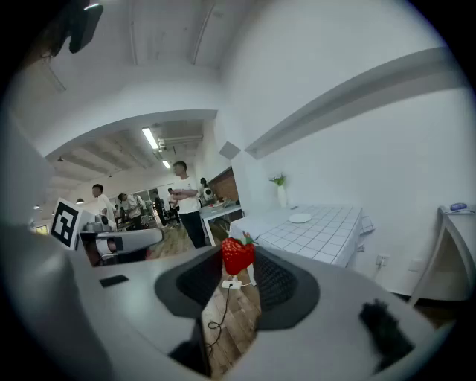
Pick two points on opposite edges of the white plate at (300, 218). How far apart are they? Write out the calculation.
Physical size ≈ 14.8 cm
Endpoints: (288, 218), (311, 218)
Size in the image = 311 − 288 = 23 px
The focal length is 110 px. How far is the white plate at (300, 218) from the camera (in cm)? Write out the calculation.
Depth = focal length × physical size ÷ size in the image = 110 × 14.8 ÷ 23 = 70.8 cm
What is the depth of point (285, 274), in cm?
6.4
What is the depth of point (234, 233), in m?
0.917
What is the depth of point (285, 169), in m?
1.073
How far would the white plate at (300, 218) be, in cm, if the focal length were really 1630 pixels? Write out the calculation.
Depth = focal length × physical size ÷ size in the image = 1630 × 14.8 ÷ 23 = 1048.9 cm
